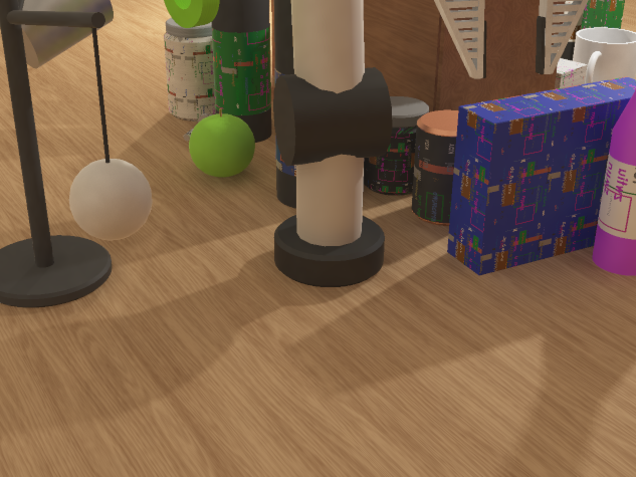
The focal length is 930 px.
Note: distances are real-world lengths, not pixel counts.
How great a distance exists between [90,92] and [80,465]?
0.878 meters

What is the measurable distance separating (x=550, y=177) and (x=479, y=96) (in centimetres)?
25.4

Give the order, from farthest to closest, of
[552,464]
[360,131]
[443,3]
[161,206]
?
[161,206] > [360,131] > [552,464] > [443,3]

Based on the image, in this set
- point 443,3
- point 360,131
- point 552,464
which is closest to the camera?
point 443,3

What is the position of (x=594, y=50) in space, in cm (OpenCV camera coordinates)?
(39.8, -27.1, 135.5)

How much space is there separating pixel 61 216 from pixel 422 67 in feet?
1.509

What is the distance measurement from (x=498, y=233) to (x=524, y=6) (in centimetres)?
34.5

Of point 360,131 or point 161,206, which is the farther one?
point 161,206

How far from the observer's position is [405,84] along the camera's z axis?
116.3 cm

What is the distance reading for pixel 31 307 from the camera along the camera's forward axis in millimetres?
859

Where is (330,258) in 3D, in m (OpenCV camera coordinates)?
(0.011, 0.019, 0.882)

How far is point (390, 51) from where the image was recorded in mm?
1178

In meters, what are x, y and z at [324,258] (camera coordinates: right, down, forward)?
(0.006, 0.019, 0.882)

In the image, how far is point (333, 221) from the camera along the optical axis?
2.915 feet

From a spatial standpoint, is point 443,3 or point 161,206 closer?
point 443,3

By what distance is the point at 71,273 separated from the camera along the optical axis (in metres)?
0.890

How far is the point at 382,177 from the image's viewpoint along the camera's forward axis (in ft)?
3.539

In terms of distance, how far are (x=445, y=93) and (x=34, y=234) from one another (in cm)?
50.9

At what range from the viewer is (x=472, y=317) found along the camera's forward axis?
85.2cm

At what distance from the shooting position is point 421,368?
781 mm

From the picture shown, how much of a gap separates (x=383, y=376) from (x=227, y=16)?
581 millimetres

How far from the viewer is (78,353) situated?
793mm

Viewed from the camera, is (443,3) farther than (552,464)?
No
